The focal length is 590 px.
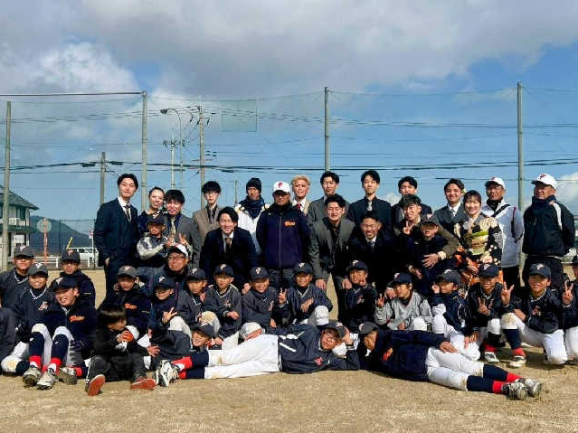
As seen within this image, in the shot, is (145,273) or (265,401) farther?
(145,273)

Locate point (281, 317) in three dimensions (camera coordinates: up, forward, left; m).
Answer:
(-1.20, 6.98, 0.09)

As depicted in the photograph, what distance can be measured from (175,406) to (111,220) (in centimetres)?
308

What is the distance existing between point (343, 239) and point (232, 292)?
1507 mm

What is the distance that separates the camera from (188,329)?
6607 mm

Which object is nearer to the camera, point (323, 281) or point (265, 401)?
point (265, 401)

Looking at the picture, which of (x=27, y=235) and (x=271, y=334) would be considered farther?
(x=27, y=235)

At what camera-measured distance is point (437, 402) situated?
5019 mm

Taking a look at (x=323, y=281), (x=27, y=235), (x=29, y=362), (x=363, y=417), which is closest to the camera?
(x=363, y=417)

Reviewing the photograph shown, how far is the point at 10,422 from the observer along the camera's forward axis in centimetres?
447

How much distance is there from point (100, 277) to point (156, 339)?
18742 millimetres

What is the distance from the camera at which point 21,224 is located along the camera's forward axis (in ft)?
162

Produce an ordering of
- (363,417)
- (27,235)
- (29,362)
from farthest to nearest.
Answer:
(27,235)
(29,362)
(363,417)

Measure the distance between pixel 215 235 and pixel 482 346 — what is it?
133 inches

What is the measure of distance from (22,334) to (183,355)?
182 centimetres

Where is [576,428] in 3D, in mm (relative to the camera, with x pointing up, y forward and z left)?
(-1532, 4318, -2081)

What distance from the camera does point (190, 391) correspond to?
543 centimetres

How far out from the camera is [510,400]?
5040mm

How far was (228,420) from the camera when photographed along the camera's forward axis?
4503mm

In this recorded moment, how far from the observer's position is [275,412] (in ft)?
15.5

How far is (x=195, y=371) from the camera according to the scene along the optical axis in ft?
19.6

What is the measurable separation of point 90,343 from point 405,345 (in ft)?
10.9

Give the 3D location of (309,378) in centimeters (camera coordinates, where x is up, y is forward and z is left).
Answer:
(-164, 599, -21)
